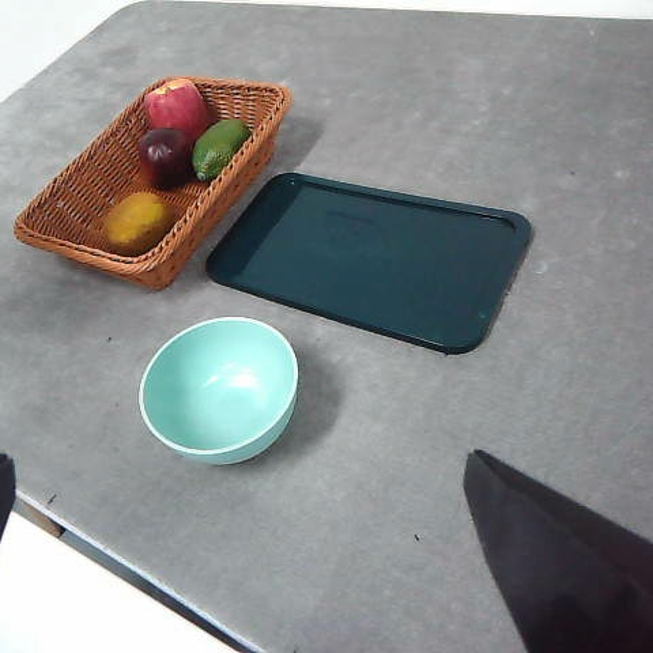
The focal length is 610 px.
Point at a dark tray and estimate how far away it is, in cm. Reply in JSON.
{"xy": [372, 259], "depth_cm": 56.4}
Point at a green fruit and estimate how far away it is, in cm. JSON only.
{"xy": [219, 147], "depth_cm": 64.0}
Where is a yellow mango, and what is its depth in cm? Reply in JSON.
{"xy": [136, 219], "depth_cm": 60.1}
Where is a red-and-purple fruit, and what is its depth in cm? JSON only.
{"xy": [168, 135], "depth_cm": 65.4}
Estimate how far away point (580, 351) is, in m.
0.46
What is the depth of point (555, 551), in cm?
9.2
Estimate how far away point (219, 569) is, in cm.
41.7
